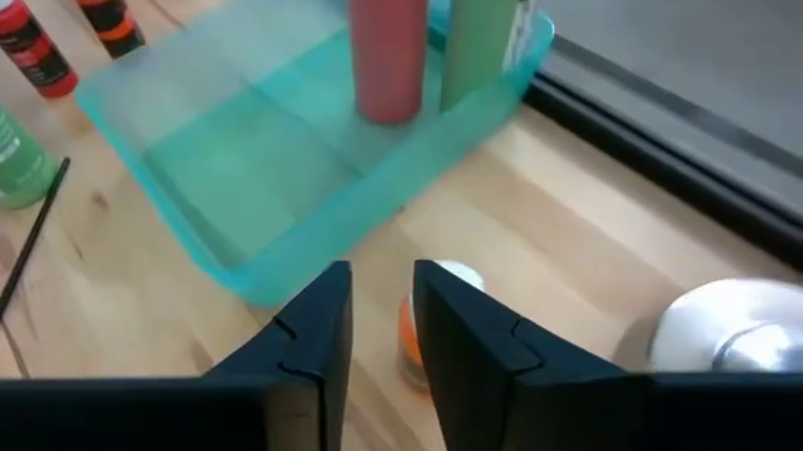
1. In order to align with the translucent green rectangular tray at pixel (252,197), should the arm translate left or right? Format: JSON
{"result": "left"}
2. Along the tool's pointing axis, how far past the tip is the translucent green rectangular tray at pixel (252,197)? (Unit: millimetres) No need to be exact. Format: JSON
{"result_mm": 195}
